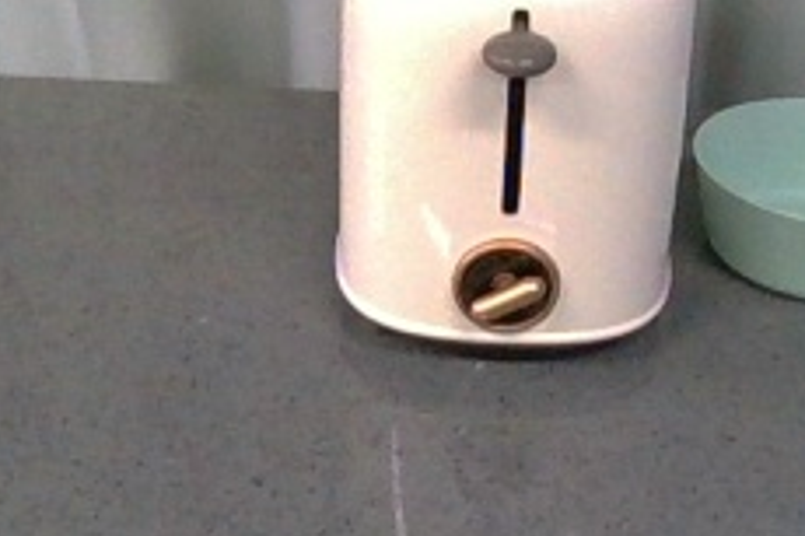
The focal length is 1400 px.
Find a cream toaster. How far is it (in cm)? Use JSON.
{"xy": [519, 47], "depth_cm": 45.2}
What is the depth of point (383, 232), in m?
0.524
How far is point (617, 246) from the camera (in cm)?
51.9
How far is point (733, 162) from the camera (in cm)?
65.6
